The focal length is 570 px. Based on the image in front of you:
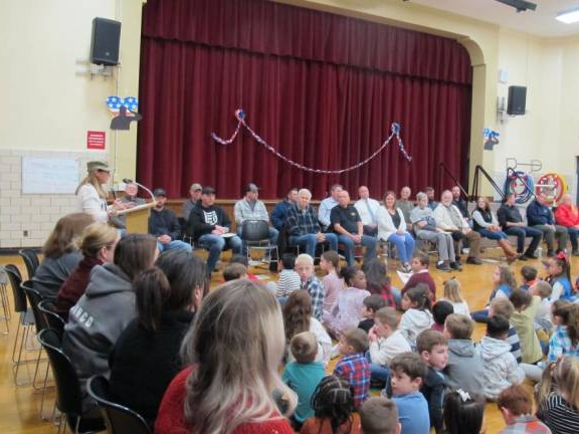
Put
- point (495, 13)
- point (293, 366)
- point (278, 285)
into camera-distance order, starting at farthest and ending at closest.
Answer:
point (495, 13)
point (278, 285)
point (293, 366)

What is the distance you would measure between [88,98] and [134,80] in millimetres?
669

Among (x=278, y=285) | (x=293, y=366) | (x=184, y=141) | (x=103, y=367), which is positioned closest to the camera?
(x=103, y=367)

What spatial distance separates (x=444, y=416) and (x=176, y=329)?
47.5 inches

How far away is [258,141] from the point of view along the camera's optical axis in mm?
9476

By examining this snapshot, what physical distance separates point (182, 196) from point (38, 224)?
2.16 meters

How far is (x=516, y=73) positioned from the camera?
11893 millimetres

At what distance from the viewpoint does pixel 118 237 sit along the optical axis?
2966mm

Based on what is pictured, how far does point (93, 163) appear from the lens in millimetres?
5020

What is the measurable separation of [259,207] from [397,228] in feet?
6.54

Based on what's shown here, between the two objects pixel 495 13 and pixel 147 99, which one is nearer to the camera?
pixel 147 99

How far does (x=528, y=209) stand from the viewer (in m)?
9.85

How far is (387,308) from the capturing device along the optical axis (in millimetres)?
3492

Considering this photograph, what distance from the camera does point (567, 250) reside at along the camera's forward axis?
32.5ft

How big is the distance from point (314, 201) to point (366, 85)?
96.6 inches

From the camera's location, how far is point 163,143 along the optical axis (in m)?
8.71

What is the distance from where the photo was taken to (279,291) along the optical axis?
4.76 m

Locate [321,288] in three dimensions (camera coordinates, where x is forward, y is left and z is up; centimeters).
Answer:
(457, -25, -58)

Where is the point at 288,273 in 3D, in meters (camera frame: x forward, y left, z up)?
(4.72, 0.00, -0.47)

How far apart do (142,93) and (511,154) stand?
25.4 feet

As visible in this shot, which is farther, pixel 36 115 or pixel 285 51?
pixel 285 51

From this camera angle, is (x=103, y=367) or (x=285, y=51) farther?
(x=285, y=51)

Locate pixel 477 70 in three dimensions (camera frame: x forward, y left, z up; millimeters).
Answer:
(11502, -3831, 2972)
